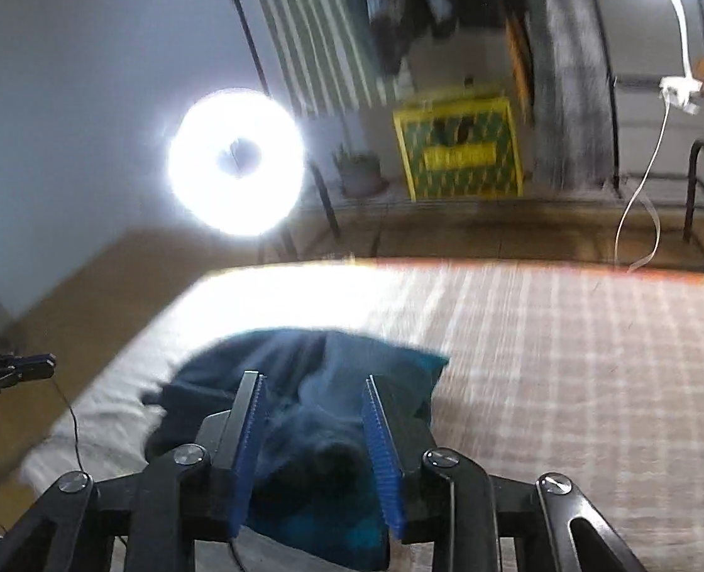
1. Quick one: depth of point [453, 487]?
Approx. 6.6cm
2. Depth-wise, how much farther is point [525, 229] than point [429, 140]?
Approx. 29.5cm
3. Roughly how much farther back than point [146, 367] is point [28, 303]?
Approx. 149.1cm
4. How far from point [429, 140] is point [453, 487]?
Approx. 111.5cm
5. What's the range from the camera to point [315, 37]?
Approx. 106.6cm
